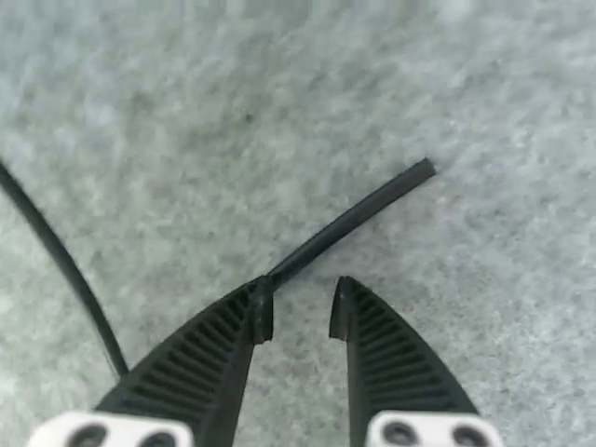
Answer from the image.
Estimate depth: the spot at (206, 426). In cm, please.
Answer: 7.6cm from the camera.
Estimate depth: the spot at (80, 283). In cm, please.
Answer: 13.1cm from the camera.
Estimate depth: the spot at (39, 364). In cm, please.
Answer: 13.9cm from the camera.
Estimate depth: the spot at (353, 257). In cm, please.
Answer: 12.4cm from the camera.
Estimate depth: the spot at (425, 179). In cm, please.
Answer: 11.8cm from the camera.
